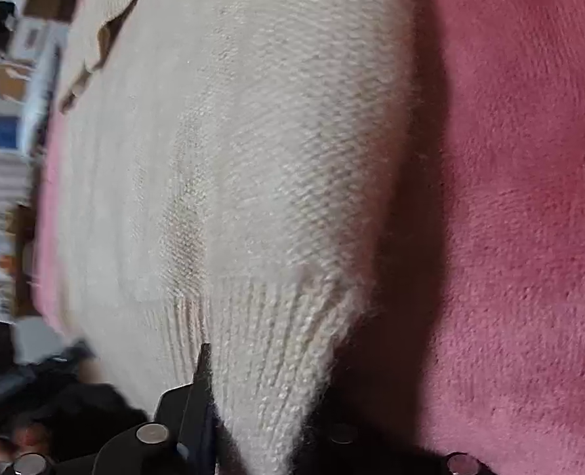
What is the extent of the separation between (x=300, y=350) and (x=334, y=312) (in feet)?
0.036

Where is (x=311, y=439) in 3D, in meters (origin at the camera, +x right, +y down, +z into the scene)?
(0.005, 0.046, 0.083)

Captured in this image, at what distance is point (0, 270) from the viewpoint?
1652 mm

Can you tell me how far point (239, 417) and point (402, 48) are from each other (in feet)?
0.307

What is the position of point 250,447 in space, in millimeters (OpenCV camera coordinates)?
(-9, 50, 86)

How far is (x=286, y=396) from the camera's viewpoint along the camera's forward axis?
0.084 metres

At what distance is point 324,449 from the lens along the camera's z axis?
0.080 m

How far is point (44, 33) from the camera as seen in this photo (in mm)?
1653

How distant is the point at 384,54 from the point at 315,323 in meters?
0.060

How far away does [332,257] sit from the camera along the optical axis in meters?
0.083

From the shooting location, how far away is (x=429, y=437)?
84 millimetres

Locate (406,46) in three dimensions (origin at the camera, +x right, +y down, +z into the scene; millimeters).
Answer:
(27, -43, 82)

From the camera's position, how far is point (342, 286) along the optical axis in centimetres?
8.3

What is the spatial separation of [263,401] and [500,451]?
0.182 ft

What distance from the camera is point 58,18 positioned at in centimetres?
172.8

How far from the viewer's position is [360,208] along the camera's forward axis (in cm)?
8.4
